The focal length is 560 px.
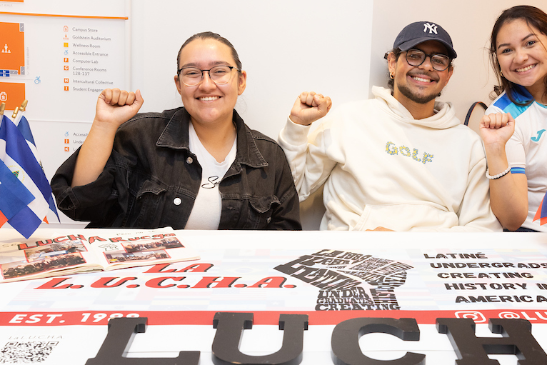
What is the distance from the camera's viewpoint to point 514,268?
1.27 metres

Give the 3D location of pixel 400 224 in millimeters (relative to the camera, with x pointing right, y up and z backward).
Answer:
(440, -145, -1894)

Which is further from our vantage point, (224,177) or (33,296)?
(224,177)

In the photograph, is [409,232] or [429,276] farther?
[409,232]

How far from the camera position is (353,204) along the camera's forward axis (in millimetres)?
2006

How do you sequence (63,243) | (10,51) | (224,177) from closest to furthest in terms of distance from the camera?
(63,243), (224,177), (10,51)

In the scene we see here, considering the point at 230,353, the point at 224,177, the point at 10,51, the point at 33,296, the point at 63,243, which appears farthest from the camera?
the point at 10,51

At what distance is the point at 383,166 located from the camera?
6.46 feet

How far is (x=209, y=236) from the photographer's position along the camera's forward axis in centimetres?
151

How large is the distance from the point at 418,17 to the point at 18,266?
1.70 metres

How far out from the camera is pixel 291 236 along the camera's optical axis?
4.95ft

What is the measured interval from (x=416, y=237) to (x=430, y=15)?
115 cm

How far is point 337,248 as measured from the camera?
1.40m

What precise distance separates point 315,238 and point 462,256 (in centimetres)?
38

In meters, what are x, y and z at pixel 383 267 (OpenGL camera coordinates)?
(0.26, -0.20, -1.29)

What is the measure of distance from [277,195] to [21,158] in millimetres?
805

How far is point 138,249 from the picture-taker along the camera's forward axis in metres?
1.40

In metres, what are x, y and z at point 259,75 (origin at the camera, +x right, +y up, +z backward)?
(-0.05, 0.42, -2.16)

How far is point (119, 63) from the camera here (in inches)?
85.0

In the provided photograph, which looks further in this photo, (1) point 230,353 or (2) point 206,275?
(2) point 206,275

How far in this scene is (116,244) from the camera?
4.68 feet

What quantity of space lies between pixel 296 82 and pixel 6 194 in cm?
115

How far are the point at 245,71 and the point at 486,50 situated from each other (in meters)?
1.10
